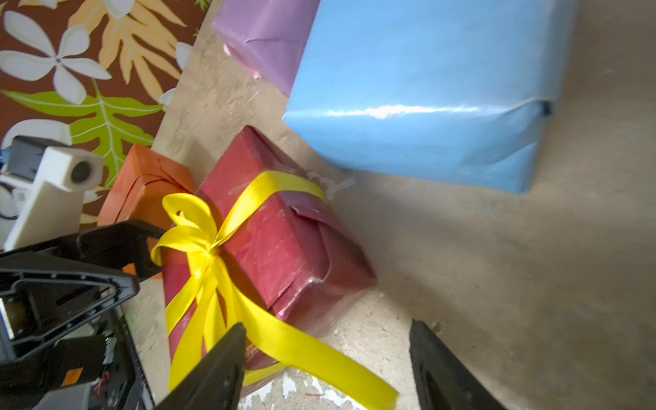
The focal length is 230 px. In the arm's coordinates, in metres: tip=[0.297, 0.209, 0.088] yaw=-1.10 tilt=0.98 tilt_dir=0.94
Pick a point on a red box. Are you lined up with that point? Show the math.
Red box: at (292, 255)
Going straight down, the gripper lands at: (392, 322)
Error right in the image ~ -0.022 m
Error up in the image ~ 0.032 m
Image right, in the arm's axes = (cos(yaw), sin(yaw)) = (cos(-1.10), sin(-1.10)) = (0.454, -0.891)
Image up, in the arm's axes = (-sin(yaw), cos(yaw)) = (0.891, 0.454)
Move = error right * image right + error up * image up = -0.022 * (0.454, -0.891) + 0.032 * (0.891, 0.454) = (0.019, 0.034) m
New position = tip + move = (0.297, 0.209) + (0.019, 0.034) = (0.316, 0.243) m
Distance to move = sqrt(0.019**2 + 0.034**2) = 0.039 m
Lined up (within 0.02 m)? 0.039 >= 0.02, so no
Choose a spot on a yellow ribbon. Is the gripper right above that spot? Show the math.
Yellow ribbon: at (297, 351)
Going straight down, the gripper lands at: (392, 322)
Error right in the image ~ -0.020 m
Error up in the image ~ -0.008 m
Image right, in the arm's axes = (cos(yaw), sin(yaw)) = (cos(-1.10), sin(-1.10)) = (0.454, -0.891)
Image up, in the arm's axes = (-sin(yaw), cos(yaw)) = (0.891, 0.454)
Move = error right * image right + error up * image up = -0.020 * (0.454, -0.891) + (-0.008) * (0.891, 0.454) = (-0.016, 0.014) m
New position = tip + move = (0.297, 0.209) + (-0.016, 0.014) = (0.281, 0.223) m
Distance to move = sqrt((-0.016)**2 + 0.014**2) = 0.021 m
Lined up (within 0.02 m)? 0.021 >= 0.02, so no
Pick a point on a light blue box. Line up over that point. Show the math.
Light blue box: at (427, 89)
Going straight down, the gripper lands at: (392, 322)
Error right in the image ~ 0.053 m
Error up in the image ~ 0.090 m
Image right, in the arm's axes = (cos(yaw), sin(yaw)) = (cos(-1.10), sin(-1.10)) = (0.454, -0.891)
Image up, in the arm's axes = (-sin(yaw), cos(yaw)) = (0.891, 0.454)
Move = error right * image right + error up * image up = 0.053 * (0.454, -0.891) + 0.090 * (0.891, 0.454) = (0.104, -0.006) m
New position = tip + move = (0.297, 0.209) + (0.104, -0.006) = (0.401, 0.203) m
Distance to move = sqrt(0.104**2 + (-0.006)**2) = 0.104 m
Lined up before moving (within 0.02 m)? 0.104 >= 0.02, so no
